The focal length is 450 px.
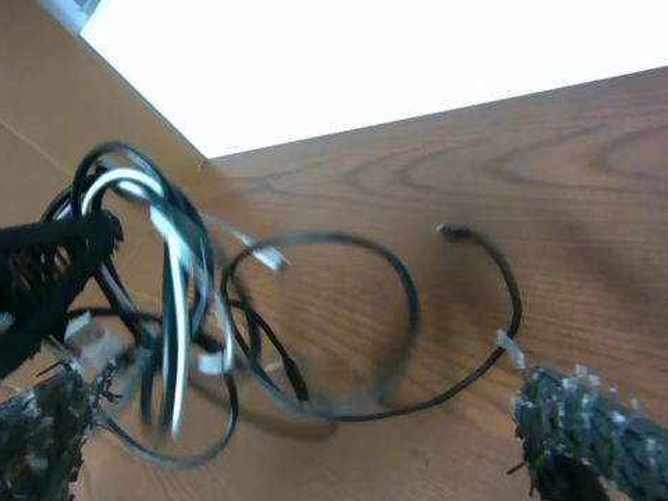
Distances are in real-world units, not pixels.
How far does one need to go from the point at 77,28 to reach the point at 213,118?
310mm

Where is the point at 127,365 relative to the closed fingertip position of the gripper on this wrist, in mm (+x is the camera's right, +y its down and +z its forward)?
(-88, 20, 110)

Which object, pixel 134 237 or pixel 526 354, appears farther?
pixel 134 237

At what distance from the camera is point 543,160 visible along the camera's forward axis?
43.0cm

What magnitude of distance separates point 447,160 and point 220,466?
394 millimetres

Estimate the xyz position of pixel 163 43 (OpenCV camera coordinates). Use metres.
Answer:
(-0.285, -0.345, 0.726)

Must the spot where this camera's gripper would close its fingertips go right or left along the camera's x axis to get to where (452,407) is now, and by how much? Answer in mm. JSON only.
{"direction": "right", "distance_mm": 94}

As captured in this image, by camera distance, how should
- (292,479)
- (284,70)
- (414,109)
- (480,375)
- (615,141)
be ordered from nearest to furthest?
(480,375) → (292,479) → (615,141) → (414,109) → (284,70)

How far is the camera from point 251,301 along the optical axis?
0.565 m

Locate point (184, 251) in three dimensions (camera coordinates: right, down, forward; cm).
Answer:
(-6.3, 0.0, 18.5)

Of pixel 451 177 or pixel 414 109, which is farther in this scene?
pixel 414 109

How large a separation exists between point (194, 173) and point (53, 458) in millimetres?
976

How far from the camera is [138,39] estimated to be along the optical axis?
0.748 metres

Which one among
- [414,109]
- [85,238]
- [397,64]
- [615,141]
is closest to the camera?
[85,238]

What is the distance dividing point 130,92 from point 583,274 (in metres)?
0.878

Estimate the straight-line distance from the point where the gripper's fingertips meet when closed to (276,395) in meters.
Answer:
0.342

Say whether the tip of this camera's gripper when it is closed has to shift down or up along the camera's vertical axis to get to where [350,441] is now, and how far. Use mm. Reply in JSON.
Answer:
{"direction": "down", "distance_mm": 120}

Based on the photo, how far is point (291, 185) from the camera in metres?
0.691

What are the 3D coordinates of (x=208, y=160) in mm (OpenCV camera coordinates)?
(-284, -201, 992)

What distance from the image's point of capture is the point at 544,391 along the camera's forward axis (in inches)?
3.55

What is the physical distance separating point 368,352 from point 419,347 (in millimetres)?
50

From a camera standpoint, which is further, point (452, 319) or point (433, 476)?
point (452, 319)

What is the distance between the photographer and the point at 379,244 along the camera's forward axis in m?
0.492

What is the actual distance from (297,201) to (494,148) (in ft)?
0.915

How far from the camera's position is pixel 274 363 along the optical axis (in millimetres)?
470

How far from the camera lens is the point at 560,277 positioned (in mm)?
352

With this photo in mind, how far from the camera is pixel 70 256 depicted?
20.0 centimetres
